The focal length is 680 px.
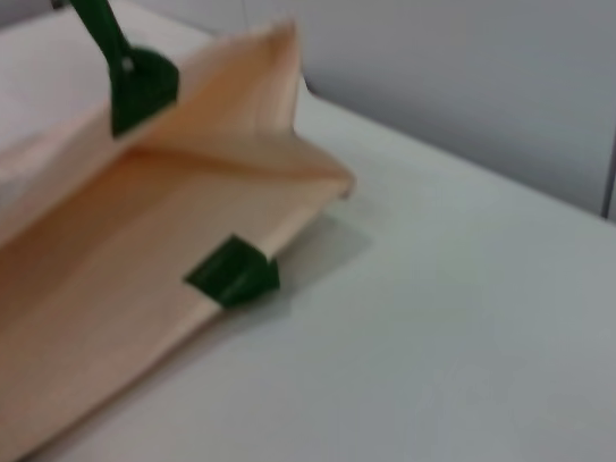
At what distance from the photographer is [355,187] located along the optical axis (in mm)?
459

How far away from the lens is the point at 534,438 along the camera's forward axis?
288 mm

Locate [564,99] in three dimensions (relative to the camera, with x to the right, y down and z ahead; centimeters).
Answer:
(15.5, -8.0, 41.7)

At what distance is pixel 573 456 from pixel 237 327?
175mm

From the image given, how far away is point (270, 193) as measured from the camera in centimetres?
44.1

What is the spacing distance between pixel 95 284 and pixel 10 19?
2.048ft

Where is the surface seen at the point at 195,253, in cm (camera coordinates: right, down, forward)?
(-6.6, 1.3, 40.6)

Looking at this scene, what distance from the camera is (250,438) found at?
307 mm

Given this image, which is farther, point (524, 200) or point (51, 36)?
point (51, 36)

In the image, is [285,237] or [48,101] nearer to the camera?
[285,237]

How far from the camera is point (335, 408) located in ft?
1.030

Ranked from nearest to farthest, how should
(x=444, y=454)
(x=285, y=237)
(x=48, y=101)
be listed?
(x=444, y=454)
(x=285, y=237)
(x=48, y=101)

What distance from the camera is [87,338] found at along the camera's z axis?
0.367 meters

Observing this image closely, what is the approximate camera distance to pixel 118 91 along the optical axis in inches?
15.13

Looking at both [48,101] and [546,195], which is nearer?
[546,195]

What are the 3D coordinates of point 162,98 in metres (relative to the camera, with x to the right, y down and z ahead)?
(-0.083, -0.076, 0.400)

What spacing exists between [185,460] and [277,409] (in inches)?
1.81

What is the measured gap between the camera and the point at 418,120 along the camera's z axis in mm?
528

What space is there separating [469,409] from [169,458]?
0.134 metres

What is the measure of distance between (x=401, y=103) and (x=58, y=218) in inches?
10.41

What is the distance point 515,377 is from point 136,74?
255 millimetres

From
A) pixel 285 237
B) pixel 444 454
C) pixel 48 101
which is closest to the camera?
pixel 444 454

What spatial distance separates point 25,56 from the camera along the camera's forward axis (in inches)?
28.82
